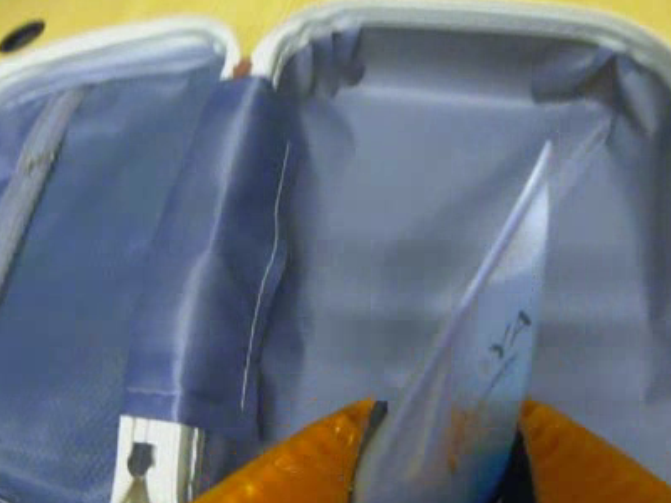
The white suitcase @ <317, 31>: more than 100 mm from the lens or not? yes
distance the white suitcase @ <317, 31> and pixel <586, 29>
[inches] about 5.3 in
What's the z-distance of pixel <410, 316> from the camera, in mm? about 212 mm
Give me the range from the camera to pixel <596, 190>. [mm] about 228 mm
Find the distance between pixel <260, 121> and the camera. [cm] about 21.7 cm
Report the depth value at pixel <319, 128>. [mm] about 269 mm
